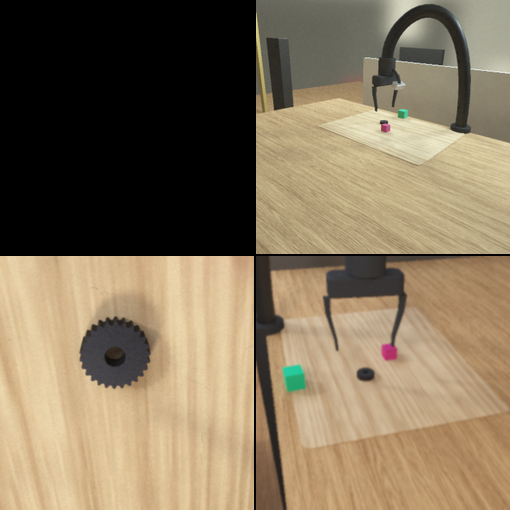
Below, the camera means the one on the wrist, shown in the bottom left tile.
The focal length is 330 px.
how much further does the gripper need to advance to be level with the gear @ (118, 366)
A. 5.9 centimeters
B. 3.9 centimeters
A.
